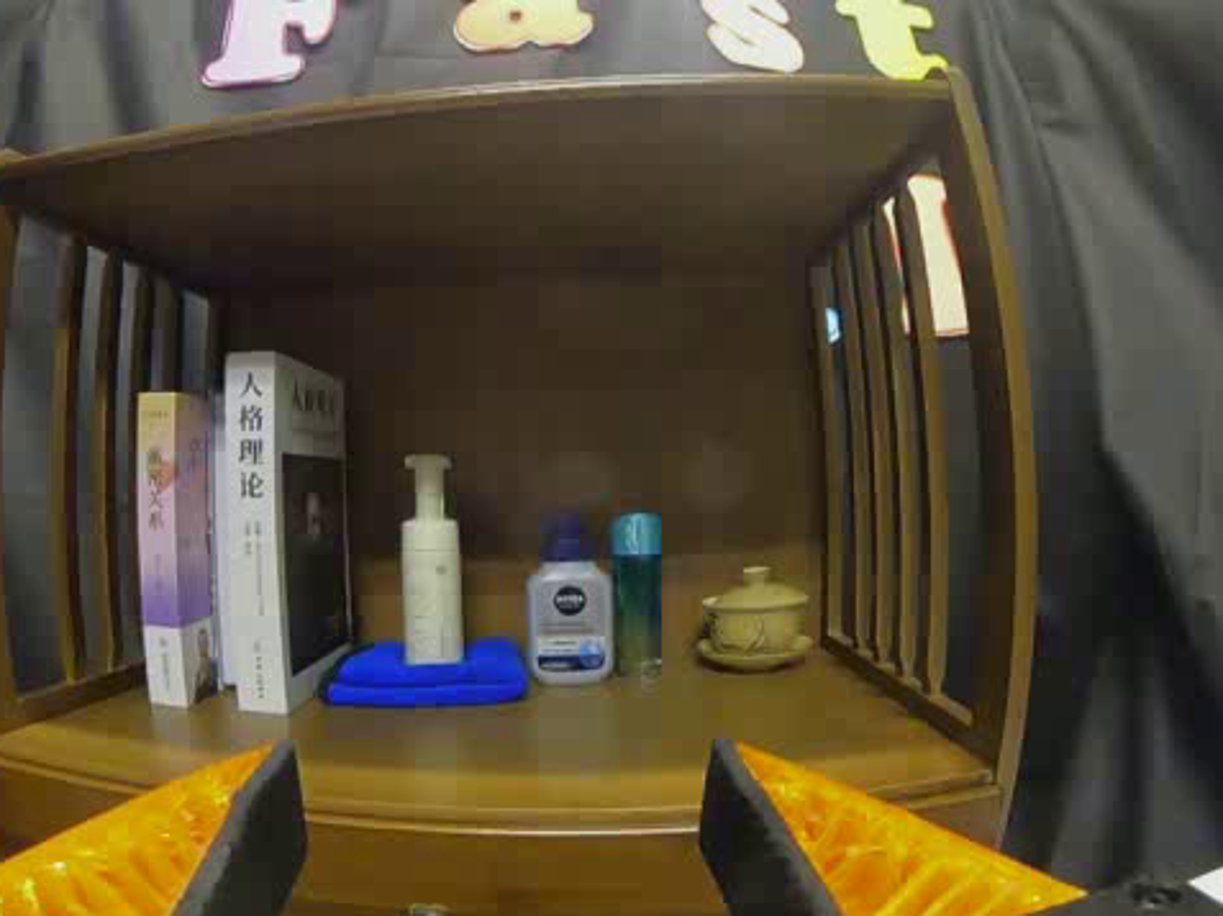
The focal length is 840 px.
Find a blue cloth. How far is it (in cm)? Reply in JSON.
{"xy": [378, 681], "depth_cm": 52.7}
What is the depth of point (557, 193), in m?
0.521
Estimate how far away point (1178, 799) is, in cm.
69.8
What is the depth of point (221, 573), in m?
0.533
